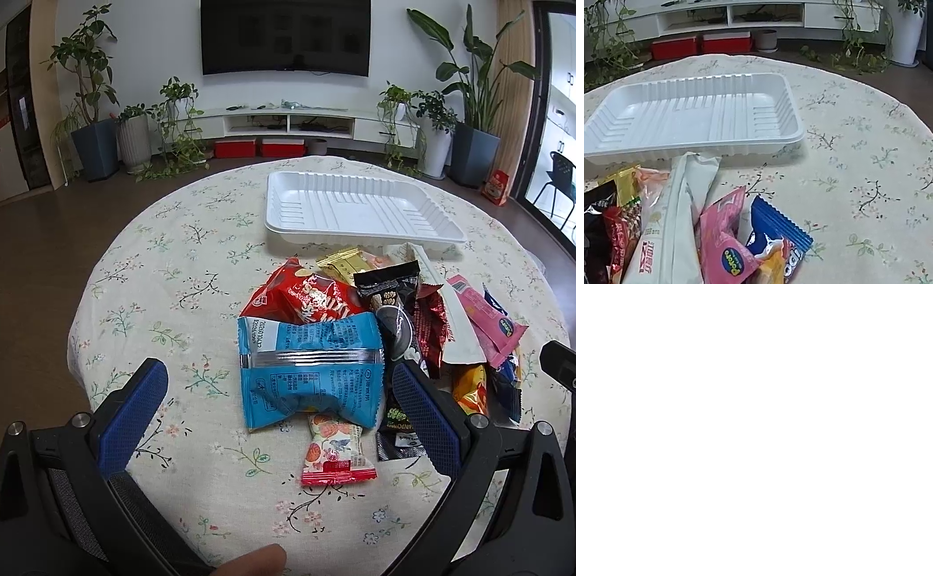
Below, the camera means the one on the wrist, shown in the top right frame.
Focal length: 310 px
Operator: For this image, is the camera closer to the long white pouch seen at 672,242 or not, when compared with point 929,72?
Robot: yes
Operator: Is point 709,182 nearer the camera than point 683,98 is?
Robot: yes
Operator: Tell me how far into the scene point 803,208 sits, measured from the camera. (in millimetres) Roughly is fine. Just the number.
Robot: 271
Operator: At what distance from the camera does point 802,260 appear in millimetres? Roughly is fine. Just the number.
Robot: 223
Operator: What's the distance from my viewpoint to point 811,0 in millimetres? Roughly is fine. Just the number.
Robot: 1905
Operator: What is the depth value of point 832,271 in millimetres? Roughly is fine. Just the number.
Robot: 211
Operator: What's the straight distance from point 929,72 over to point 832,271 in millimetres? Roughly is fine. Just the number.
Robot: 2267
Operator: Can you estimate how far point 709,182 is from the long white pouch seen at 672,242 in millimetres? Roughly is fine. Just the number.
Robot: 91
